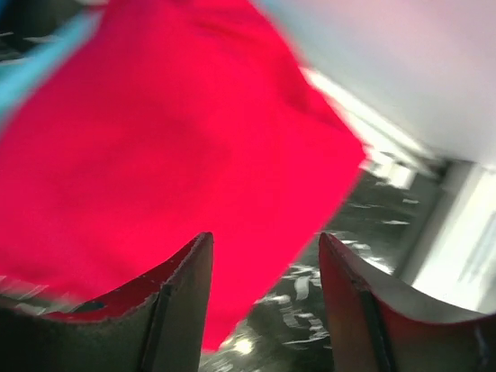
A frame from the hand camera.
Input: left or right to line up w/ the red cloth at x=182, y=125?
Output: left
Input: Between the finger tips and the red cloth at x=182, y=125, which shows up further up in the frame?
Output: the red cloth at x=182, y=125
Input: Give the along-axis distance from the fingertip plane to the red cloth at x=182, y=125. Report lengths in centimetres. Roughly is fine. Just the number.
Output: 11
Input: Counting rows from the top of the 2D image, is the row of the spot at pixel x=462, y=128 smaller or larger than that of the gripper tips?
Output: smaller
